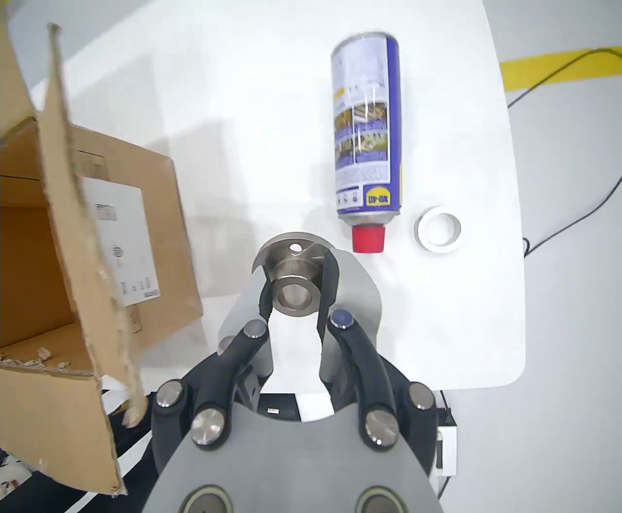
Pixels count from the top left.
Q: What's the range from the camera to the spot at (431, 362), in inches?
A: 11.4 inches.
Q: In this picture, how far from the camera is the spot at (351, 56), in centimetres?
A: 19.5 centimetres.
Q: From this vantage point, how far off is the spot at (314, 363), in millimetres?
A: 333 millimetres.
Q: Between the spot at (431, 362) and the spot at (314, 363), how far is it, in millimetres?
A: 153 millimetres.
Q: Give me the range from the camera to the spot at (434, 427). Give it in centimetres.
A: 6.4 centimetres.
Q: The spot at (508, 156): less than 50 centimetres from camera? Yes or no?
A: Yes.
